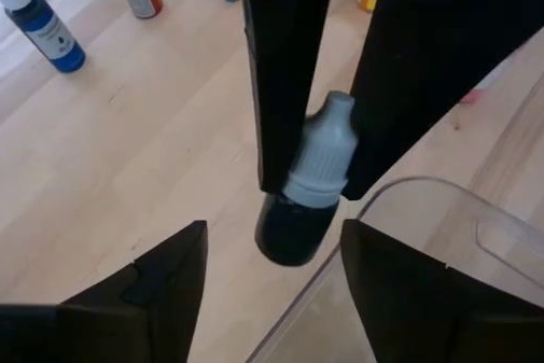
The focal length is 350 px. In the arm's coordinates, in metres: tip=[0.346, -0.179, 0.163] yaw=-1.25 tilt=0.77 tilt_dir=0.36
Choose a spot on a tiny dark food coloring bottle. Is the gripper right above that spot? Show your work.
Tiny dark food coloring bottle: pixel (293, 229)
Going straight down, the gripper lands at: (263, 234)
Error right in the picture: about 0.007 m
Error up in the picture: about -0.005 m
Picture right, in the arm's axes = (cos(yaw), sin(yaw)) = (cos(-1.25), sin(-1.25)) = (0.315, -0.949)
Picture up, in the arm's axes = (-sin(yaw), cos(yaw)) = (0.949, 0.315)
Move = error right * picture right + error up * picture up = 0.007 * (0.315, -0.949) + (-0.005) * (0.949, 0.315) = (-0.003, -0.008) m
New position = tip + move = (0.346, -0.179) + (-0.003, -0.008) = (0.343, -0.187) m
Distance to move = sqrt((-0.003)^2 + (-0.008)^2) = 0.009 m
Lined up (within 0.02 m)? 0.009 < 0.02, so yes
